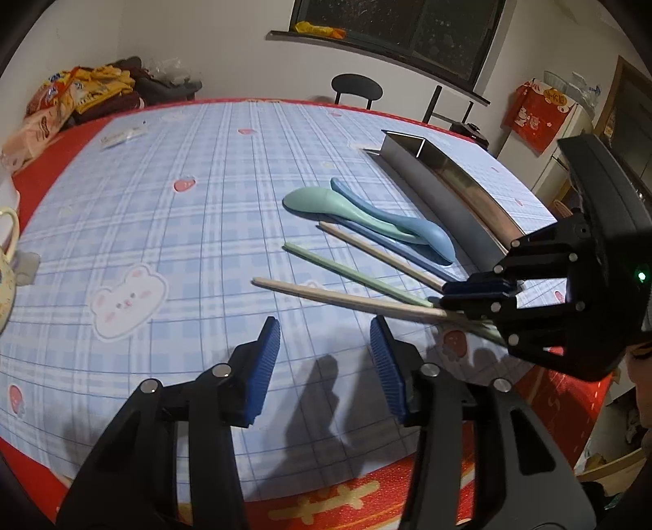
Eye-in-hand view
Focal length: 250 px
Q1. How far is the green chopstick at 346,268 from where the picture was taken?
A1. 0.195 meters

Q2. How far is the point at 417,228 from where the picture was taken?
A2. 0.225 meters

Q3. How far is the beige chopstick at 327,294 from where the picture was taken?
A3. 0.174 meters

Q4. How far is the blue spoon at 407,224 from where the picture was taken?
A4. 0.230 meters

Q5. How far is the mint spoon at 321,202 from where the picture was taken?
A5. 0.219 meters

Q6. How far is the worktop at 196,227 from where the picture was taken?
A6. 0.189 meters

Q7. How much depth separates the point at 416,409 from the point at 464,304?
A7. 0.098 meters

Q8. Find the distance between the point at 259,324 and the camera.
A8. 0.150 meters

